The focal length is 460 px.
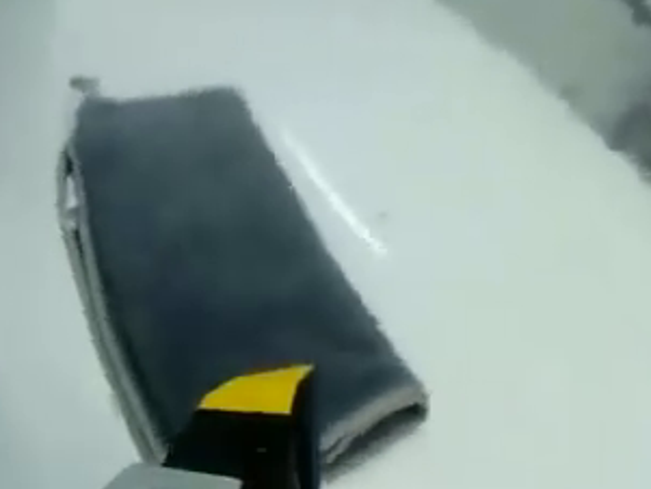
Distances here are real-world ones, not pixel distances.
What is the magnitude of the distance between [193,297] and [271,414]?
21.4cm

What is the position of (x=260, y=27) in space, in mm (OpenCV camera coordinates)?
(-106, -286, 581)

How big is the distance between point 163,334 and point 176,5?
46.4 cm

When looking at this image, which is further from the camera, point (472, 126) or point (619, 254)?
point (472, 126)

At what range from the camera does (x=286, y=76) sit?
53.0cm

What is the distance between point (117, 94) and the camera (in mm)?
421

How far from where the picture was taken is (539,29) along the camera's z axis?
2.22m

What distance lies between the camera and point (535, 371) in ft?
1.24

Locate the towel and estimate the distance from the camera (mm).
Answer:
(215, 249), 326 mm

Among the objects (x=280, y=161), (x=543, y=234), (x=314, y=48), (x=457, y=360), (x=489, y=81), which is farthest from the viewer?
(x=489, y=81)

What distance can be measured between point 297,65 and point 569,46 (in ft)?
7.48

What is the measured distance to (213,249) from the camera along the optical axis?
32.5 centimetres

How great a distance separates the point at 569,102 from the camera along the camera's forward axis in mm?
2259

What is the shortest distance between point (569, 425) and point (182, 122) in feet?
1.42

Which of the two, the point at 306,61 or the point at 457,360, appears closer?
the point at 457,360

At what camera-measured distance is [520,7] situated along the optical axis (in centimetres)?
224.2

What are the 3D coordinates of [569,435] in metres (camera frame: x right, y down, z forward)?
(0.197, 0.178, 0.339)

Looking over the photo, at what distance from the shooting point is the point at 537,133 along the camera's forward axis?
2.186 ft
